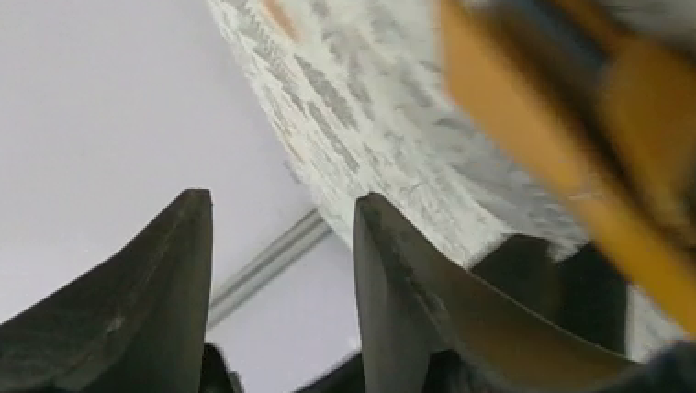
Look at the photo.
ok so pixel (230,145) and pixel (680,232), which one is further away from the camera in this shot pixel (230,145)
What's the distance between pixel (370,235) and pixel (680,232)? 7.3 centimetres
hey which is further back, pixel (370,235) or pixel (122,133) pixel (122,133)
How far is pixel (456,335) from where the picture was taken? 8.3 centimetres
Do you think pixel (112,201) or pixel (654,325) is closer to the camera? pixel (654,325)
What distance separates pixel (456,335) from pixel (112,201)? 74.0 centimetres
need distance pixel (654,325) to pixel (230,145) 61.3 centimetres
